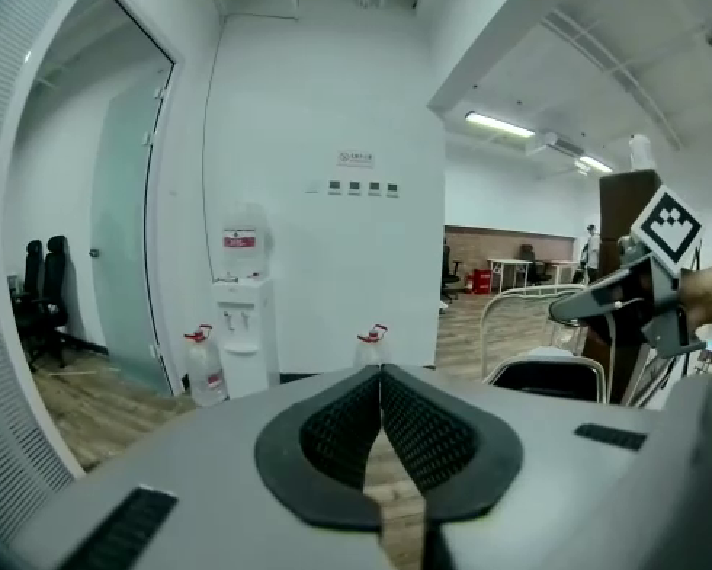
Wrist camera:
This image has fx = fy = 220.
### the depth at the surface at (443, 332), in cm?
About 242.8 centimetres.

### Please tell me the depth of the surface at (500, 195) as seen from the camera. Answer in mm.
About 3622 millimetres.

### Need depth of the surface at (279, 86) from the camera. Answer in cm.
About 113.0 centimetres.

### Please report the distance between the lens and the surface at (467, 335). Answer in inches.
About 91.5 inches.

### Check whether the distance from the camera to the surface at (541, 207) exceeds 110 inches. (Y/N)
Y.

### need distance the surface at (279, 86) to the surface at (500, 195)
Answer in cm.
About 429.5 centimetres.

